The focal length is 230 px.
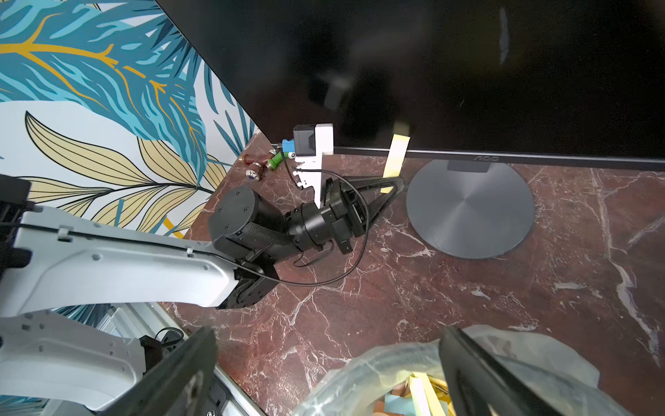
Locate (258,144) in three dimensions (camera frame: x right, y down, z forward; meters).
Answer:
(-0.204, -0.165, 0.693)

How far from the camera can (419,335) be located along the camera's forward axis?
1.187ft

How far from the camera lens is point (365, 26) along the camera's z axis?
18.3cm

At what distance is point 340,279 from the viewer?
1.442 feet

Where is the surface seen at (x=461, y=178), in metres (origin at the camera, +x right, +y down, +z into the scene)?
(0.249, -0.046, 0.433)

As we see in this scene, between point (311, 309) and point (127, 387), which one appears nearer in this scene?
point (127, 387)

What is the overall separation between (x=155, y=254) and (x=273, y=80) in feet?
0.674

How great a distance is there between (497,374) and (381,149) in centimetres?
27.2

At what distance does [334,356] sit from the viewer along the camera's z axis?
1.266 ft

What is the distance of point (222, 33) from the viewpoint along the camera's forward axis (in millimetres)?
228

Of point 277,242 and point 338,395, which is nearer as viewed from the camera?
point 338,395

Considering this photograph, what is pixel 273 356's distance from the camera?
1.367 ft

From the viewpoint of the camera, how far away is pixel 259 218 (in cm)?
25.4

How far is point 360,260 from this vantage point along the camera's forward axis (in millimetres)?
443

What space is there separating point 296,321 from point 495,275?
13.38 inches

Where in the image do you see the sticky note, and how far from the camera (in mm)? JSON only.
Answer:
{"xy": [395, 158], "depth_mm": 313}

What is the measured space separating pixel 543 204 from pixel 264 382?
54.8cm

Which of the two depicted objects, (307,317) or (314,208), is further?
(307,317)

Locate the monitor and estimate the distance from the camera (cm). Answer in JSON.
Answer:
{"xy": [450, 65], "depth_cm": 19.0}
